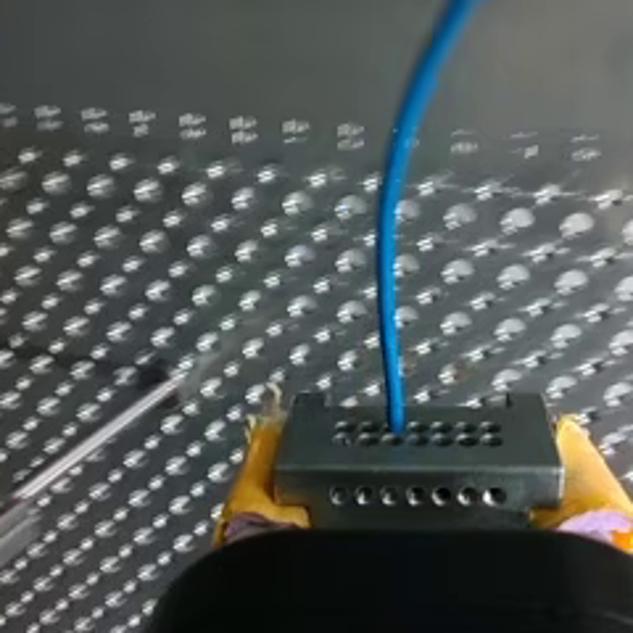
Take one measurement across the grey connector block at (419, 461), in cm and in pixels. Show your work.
True size: about 4.0 cm
Edge pixels: (278, 461), (557, 461)
Size in the image = 557 - 278 = 279 px
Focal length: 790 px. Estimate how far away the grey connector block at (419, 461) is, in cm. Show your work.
Depth = focal length * true size / size in the image = 790 * 4.0 / 279 = 11.3 cm
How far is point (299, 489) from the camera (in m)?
0.11
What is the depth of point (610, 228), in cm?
26.5
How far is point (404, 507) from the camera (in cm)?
11.3
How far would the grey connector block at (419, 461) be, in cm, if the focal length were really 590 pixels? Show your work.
Depth = focal length * true size / size in the image = 590 * 4.0 / 279 = 8.5 cm
